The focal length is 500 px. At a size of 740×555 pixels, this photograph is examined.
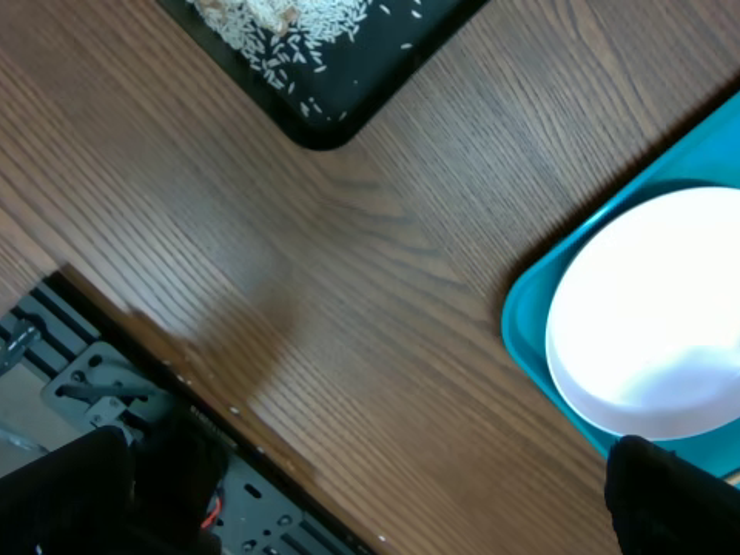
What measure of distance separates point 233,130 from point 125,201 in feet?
0.285

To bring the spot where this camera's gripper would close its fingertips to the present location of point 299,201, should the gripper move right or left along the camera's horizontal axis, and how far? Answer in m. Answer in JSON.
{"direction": "left", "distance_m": 0.045}

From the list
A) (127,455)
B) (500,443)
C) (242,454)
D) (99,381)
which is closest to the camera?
(127,455)

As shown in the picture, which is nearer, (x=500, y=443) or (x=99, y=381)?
(x=99, y=381)

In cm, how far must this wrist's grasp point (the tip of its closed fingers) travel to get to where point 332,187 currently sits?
25.0

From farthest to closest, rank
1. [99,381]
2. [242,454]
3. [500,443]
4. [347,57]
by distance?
[500,443]
[242,454]
[99,381]
[347,57]

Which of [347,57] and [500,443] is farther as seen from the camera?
[500,443]

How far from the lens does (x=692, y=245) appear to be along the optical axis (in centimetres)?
33.6

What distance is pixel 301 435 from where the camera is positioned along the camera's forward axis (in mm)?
389

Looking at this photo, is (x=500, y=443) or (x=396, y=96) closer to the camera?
(x=396, y=96)

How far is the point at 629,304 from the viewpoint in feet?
1.149

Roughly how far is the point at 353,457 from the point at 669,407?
9.62 inches

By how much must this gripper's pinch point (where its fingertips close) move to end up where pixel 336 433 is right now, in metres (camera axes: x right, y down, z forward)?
(-0.025, 0.088, 0.294)

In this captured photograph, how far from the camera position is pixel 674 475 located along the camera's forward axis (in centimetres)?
7.6

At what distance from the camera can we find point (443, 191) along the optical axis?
1.077ft

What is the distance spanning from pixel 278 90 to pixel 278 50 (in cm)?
2.2

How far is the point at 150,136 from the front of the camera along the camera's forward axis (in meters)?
0.314

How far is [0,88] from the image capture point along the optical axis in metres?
0.303

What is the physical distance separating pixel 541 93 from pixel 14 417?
5.169 feet

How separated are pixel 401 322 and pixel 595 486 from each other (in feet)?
0.728

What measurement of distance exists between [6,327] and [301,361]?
198 millimetres

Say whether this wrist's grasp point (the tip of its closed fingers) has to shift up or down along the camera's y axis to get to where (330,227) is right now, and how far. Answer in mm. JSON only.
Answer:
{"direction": "up", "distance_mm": 67}

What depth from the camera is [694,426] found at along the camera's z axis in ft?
1.205

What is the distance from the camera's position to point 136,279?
1.133 feet

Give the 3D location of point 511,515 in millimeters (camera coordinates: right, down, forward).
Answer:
(119, 201, 419)

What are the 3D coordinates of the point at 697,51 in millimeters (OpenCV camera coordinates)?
(200, -138, 302)

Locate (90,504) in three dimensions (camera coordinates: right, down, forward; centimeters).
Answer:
(-4.6, 3.8, 8.2)
